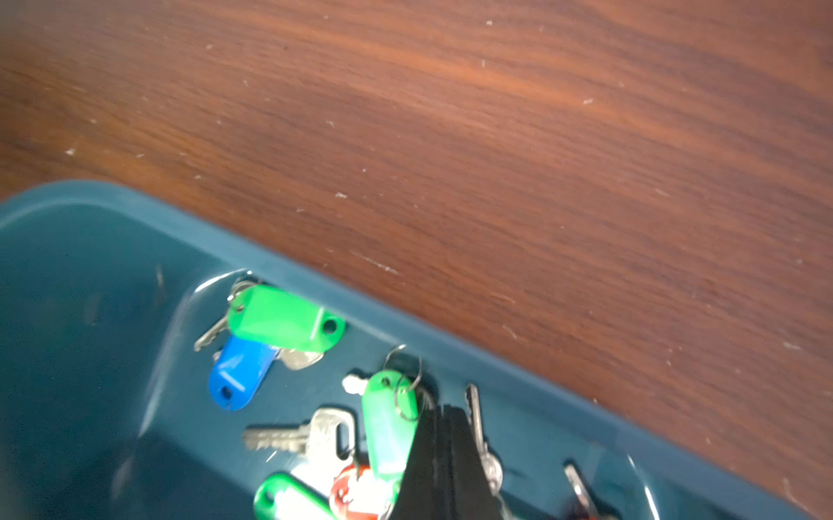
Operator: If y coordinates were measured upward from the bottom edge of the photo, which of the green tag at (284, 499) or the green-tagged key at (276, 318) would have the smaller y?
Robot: the green tag
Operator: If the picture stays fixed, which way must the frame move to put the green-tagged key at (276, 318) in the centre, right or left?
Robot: left
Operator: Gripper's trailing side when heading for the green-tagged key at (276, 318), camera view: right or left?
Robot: right
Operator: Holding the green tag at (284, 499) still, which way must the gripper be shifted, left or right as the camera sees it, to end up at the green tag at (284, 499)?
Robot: left
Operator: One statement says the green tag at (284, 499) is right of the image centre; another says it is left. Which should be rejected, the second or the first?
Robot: the first
